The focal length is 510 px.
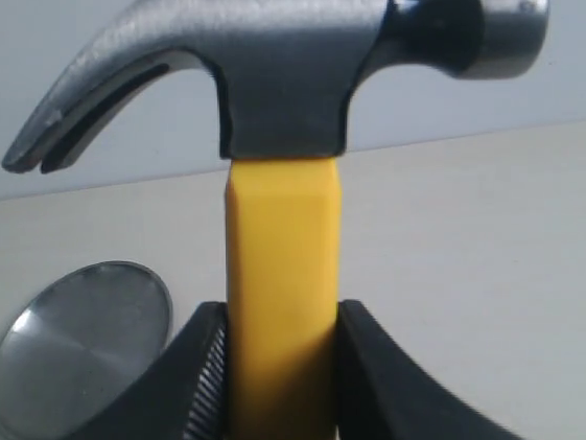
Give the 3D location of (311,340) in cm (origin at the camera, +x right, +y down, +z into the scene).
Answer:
(0.4, 2.3, 9.9)

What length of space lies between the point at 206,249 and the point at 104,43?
53.2cm

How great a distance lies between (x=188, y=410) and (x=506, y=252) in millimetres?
479

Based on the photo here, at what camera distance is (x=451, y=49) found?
0.090 metres

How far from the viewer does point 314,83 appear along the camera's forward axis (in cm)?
8.8

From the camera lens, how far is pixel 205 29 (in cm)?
8.5

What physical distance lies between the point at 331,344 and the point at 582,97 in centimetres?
57.1

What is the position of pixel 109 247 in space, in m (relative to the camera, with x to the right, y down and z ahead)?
(-0.237, 0.035, 0.662)

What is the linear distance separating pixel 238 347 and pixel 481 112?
0.555 m

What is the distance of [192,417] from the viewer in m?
0.072

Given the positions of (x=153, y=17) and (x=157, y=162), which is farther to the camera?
(x=157, y=162)

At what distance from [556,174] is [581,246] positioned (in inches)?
3.71

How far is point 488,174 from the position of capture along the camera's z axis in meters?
0.571

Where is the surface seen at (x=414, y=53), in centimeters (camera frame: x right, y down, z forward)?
(2.2, -3.0, 9.3)

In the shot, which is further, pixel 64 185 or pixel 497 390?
pixel 64 185

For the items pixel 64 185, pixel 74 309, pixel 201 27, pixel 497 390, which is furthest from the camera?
pixel 64 185

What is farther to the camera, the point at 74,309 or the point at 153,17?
the point at 74,309

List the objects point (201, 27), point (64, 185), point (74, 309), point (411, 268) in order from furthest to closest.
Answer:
point (64, 185) → point (74, 309) → point (411, 268) → point (201, 27)

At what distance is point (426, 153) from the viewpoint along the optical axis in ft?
2.022

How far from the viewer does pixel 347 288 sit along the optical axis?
0.522 metres

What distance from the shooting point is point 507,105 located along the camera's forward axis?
0.576 meters

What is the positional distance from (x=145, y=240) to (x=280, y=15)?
0.599 metres

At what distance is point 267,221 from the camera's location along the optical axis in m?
0.093
